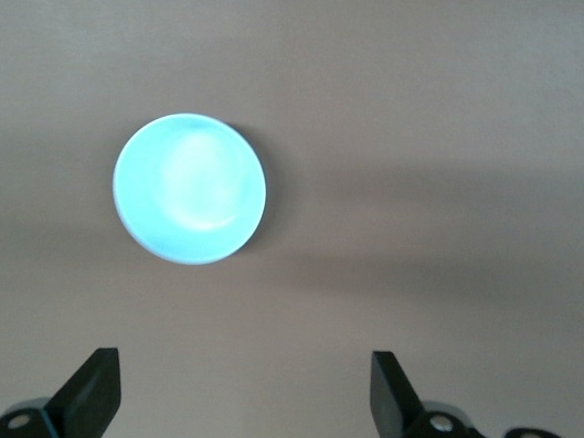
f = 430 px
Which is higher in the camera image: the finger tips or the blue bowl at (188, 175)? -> The blue bowl at (188, 175)
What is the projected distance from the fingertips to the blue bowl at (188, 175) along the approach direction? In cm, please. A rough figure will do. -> About 21 centimetres
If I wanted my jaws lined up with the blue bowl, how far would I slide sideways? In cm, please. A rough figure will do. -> Left 6 centimetres
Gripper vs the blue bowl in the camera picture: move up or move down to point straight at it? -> Up
